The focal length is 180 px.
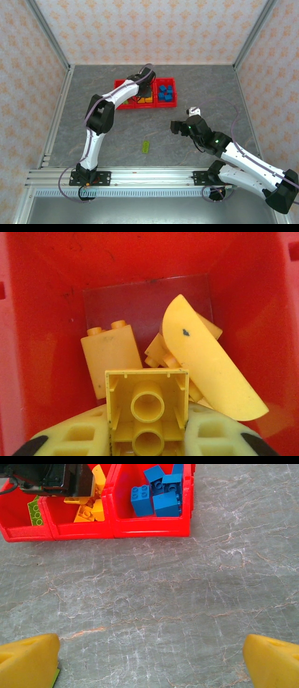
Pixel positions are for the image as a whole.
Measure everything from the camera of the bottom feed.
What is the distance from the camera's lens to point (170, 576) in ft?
0.91

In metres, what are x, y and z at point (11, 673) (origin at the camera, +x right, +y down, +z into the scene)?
(-0.048, 0.034, 0.063)

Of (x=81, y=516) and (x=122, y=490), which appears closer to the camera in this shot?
(x=122, y=490)

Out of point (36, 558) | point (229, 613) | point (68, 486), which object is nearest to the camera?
point (229, 613)

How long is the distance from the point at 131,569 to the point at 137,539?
5.9cm

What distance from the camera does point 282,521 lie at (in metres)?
0.27

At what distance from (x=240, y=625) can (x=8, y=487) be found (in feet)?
1.49

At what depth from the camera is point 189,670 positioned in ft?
0.71

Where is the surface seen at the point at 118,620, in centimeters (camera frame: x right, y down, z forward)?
(-4.8, 6.7, 26.7)

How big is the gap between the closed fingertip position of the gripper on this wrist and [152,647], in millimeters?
158

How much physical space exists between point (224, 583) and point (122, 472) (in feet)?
0.78

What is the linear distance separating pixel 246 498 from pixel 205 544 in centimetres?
11.1

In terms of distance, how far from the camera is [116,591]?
0.941 feet

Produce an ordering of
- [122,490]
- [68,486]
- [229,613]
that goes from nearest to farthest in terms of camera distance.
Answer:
[229,613], [68,486], [122,490]

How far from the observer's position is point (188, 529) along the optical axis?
26.1 centimetres

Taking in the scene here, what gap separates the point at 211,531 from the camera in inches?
11.49

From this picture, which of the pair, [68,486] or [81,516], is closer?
[68,486]

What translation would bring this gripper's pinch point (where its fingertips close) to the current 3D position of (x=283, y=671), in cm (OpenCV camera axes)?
(4.9, 0.1, -2.6)

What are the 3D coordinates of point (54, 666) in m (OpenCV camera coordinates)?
(-0.048, 0.045, 0.089)

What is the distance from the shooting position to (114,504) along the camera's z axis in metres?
0.27

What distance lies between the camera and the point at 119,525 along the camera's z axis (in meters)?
0.28

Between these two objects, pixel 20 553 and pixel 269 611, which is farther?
pixel 20 553

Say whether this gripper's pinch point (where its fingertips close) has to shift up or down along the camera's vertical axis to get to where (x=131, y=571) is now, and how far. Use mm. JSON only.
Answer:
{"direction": "up", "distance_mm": 41}

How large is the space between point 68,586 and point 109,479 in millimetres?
188

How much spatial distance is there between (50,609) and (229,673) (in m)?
0.28

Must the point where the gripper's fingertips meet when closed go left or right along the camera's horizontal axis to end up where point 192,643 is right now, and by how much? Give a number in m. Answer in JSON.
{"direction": "right", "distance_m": 0.052}

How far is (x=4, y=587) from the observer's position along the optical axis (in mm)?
350
